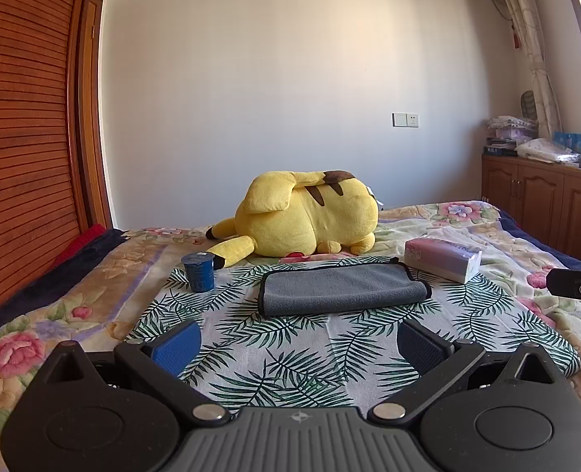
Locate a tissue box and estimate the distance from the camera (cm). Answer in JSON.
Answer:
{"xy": [442, 261], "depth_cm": 56.3}

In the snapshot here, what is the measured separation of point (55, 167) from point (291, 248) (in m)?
0.737

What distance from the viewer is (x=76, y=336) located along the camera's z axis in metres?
0.418

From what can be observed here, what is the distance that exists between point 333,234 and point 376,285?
28.1 cm

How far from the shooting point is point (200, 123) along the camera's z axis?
169.1cm

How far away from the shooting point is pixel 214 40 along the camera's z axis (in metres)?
1.541

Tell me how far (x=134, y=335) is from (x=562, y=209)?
1732 mm

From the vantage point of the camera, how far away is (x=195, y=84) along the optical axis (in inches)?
63.69

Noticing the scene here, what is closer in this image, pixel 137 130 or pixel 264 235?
pixel 264 235

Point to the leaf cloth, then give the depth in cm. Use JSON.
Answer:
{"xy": [282, 361], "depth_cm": 37.3}

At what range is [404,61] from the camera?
1591 millimetres

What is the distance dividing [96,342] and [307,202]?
596mm

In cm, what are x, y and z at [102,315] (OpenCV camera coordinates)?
(-37.0, 15.1, 50.1)

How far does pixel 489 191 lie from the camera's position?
1.714 meters

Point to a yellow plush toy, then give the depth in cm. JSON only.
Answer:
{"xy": [305, 218], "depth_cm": 78.6}

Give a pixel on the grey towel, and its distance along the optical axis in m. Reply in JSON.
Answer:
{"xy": [341, 289], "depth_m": 0.537}

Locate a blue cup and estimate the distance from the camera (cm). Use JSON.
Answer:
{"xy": [198, 273], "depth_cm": 57.1}

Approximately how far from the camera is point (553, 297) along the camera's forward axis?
44.1cm

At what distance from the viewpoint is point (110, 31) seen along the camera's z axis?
1.456 metres

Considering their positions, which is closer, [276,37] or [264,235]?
[264,235]

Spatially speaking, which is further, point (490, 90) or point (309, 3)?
point (490, 90)

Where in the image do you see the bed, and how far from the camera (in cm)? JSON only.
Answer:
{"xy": [52, 308], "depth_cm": 45.8}

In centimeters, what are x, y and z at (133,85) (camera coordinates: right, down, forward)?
(-100.6, -96.8, 159.1)
